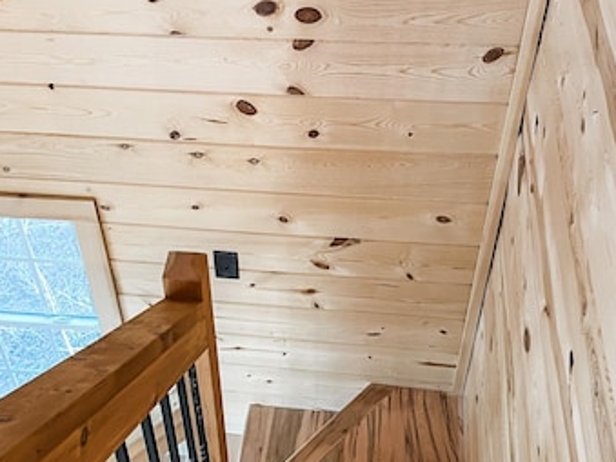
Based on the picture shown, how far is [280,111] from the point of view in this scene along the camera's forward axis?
95.6 inches

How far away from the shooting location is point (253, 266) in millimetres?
2918

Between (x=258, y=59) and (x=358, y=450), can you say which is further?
(x=358, y=450)

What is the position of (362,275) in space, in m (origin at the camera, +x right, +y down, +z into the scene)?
(0.20, 0.16, 2.89)

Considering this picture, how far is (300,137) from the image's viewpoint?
2491mm

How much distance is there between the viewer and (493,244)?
2.64 meters

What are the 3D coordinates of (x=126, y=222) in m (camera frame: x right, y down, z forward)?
(-0.66, -0.03, 2.83)

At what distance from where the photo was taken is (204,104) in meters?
2.44

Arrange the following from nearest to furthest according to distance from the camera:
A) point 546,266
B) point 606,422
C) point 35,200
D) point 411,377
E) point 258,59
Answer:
point 606,422 < point 546,266 < point 258,59 < point 35,200 < point 411,377

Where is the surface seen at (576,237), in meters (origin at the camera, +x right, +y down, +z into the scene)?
(0.47, 0.01, 1.43)

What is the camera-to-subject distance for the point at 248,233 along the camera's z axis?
2802 mm

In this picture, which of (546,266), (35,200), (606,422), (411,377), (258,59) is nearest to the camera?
(606,422)

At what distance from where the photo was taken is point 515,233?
7.29 ft

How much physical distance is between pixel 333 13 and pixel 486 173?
2.29 ft

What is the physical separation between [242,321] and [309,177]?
32.6 inches

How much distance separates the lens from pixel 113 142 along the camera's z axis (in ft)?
8.45

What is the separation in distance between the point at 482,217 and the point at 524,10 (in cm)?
72

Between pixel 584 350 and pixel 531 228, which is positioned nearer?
pixel 584 350

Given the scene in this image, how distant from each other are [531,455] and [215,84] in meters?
1.37

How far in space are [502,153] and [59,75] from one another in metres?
1.35

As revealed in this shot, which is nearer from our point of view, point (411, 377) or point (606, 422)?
point (606, 422)

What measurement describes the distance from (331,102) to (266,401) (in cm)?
165

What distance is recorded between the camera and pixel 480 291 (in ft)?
9.21
